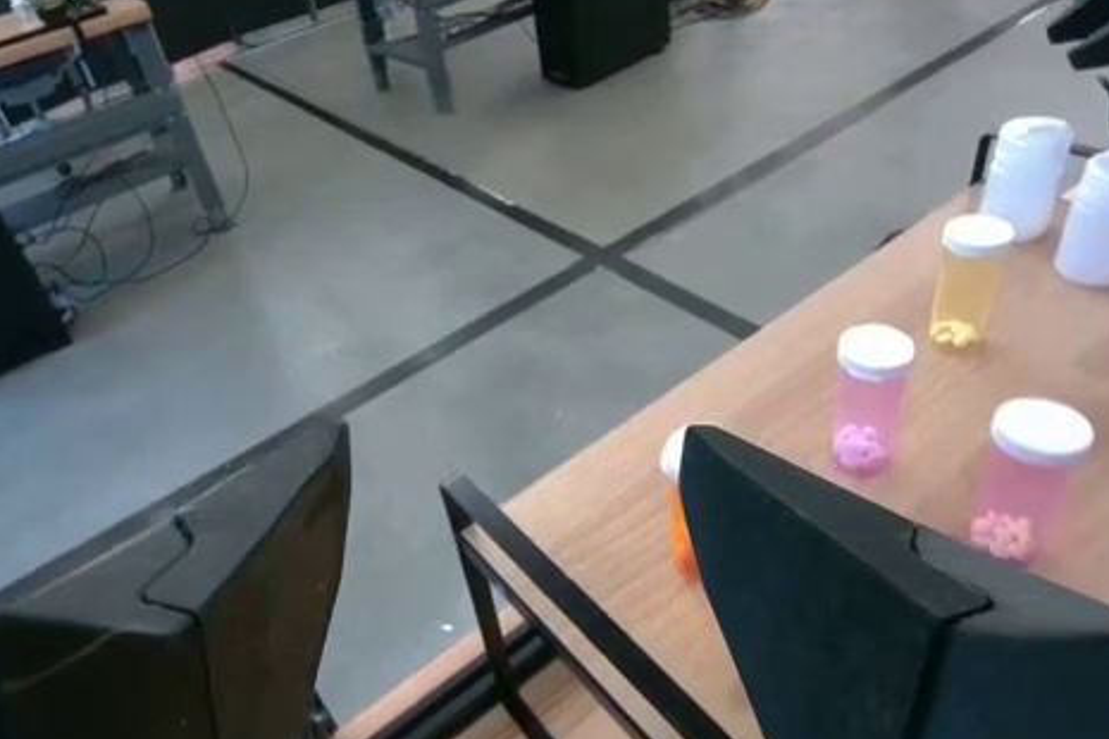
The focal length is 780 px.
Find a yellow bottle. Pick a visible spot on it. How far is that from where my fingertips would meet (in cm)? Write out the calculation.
Where the fingertips would meet: pixel (532, 463), depth ≈ 11.0 cm
Yellow bottle: pixel (976, 234), depth ≈ 34.3 cm
Ahead = object depth - fingertip depth = 34.3 - 11.0 = 23.3 cm
Right of the fingertips ≈ 22.1 cm
Down from the fingertips ≈ -6.1 cm
Total distance = √(ahead² + right² + down²) = √(23.3² + 22.1² + (-6.1)²) = 32.7 cm
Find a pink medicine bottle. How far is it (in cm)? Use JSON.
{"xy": [876, 349], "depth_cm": 29.5}
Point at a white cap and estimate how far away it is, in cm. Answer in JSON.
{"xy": [1041, 430], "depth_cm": 24.9}
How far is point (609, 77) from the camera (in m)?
3.507
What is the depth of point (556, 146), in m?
3.019
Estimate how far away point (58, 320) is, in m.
2.543
